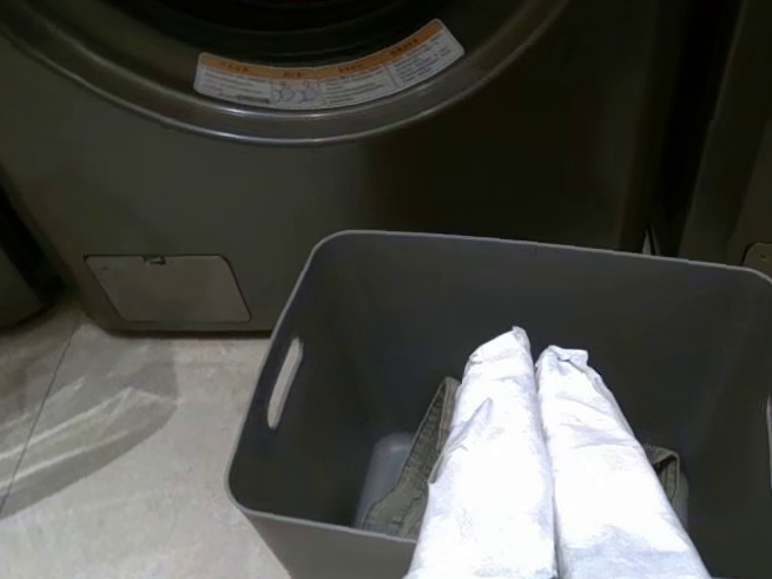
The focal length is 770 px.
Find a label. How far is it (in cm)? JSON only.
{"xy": [297, 89], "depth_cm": 67.2}
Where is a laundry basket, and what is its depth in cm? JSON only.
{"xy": [407, 297], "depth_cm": 66.3}
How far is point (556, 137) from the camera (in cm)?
71.5
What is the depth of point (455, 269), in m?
0.632
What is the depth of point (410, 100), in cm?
67.0
